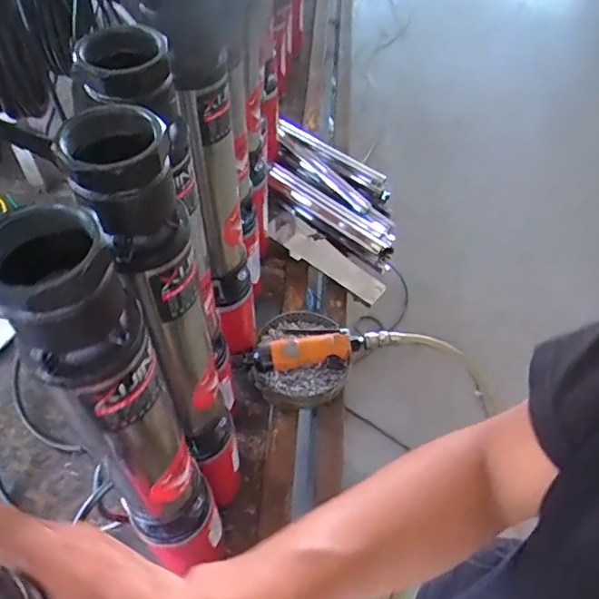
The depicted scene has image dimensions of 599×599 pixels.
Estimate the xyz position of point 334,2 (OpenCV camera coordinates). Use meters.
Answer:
(0.102, -0.865, 1.590)

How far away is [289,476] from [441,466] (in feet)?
1.23

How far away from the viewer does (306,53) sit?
4.172 ft

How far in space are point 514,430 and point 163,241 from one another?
28.5cm

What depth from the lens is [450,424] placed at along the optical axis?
1727 millimetres

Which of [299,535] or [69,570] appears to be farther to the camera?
[299,535]

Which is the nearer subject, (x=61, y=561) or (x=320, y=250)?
(x=61, y=561)

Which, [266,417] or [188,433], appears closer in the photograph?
[188,433]

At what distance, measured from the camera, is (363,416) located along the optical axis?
1.74 m

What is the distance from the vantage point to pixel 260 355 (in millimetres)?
755

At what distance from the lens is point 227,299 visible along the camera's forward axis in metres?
0.66

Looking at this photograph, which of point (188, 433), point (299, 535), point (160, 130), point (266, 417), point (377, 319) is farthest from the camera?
point (377, 319)

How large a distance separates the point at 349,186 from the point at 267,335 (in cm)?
37.8

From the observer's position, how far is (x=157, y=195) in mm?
310

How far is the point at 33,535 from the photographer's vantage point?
244mm

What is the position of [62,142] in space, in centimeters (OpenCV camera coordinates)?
(-12.0, -7.9, 27.6)

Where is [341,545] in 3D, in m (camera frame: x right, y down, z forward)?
(0.026, 0.154, 0.342)

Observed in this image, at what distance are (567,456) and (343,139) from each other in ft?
3.71

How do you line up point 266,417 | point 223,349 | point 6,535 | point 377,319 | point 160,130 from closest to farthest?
point 6,535 → point 160,130 → point 223,349 → point 266,417 → point 377,319

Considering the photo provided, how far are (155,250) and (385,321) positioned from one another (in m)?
1.86

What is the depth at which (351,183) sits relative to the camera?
3.445ft

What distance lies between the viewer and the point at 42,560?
0.24m

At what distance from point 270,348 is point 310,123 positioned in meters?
0.67
